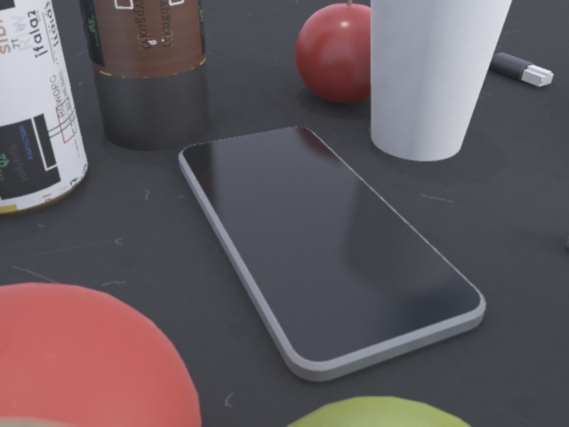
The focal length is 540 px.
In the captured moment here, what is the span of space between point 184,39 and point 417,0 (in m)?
0.110

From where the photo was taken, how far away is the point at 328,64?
1.011 feet

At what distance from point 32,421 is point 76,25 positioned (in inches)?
19.92

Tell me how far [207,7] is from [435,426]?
50.0 cm

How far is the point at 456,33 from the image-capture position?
0.238 m

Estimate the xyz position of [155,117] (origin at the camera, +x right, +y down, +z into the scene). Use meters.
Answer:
(-0.066, -0.049, 0.277)

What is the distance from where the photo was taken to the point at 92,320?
0.341 ft

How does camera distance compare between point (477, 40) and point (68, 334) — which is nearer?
point (68, 334)

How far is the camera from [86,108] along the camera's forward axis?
1.084 ft

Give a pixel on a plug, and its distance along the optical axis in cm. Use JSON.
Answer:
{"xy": [519, 69], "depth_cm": 36.7}

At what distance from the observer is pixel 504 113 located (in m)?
0.332

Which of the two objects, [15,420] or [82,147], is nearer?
[15,420]

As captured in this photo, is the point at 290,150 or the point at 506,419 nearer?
the point at 506,419

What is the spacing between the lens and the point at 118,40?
255mm

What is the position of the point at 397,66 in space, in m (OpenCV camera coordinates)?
(0.053, -0.069, 0.256)

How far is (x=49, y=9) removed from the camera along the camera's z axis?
0.714ft

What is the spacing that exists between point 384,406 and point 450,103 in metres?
0.194

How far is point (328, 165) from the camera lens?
26.1cm
